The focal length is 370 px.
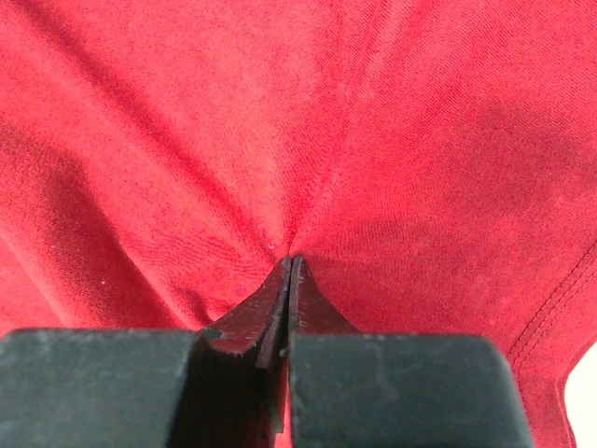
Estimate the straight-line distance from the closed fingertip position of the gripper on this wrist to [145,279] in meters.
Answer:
0.061

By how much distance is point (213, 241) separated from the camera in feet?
0.460

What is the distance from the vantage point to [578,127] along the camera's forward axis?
0.122m

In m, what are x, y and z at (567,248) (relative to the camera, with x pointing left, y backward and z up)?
(-0.096, -0.133, -0.010)

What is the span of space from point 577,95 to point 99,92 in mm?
164

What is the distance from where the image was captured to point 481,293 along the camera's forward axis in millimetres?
139

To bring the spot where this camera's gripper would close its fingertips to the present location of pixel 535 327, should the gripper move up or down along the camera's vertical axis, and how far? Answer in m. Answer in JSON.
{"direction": "down", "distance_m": 0.022}

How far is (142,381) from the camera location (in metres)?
0.031

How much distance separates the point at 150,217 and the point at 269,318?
0.265 ft

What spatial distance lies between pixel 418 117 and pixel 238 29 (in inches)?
2.66

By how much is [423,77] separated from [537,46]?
37 mm

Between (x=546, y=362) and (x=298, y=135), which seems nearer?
(x=298, y=135)

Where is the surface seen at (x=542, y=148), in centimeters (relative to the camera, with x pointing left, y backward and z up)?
(-8.2, -12.5, 2.5)

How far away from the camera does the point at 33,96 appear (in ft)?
0.434

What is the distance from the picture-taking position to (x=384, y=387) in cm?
3.1

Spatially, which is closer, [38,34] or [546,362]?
[38,34]

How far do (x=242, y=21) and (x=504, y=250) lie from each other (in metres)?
0.122

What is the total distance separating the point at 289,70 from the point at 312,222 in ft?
0.174

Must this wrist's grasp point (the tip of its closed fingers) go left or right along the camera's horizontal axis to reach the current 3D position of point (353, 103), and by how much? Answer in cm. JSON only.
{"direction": "right", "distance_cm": 2.1}

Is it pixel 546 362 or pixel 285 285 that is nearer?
pixel 285 285

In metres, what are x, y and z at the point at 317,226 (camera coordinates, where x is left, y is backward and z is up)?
(-0.004, -0.135, -0.001)

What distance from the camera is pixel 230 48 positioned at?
12.4cm

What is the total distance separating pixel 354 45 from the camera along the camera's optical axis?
0.392 ft

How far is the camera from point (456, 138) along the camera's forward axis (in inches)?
4.99

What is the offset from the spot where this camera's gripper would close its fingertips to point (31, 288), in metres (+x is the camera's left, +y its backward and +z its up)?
(0.114, -0.008, -0.010)
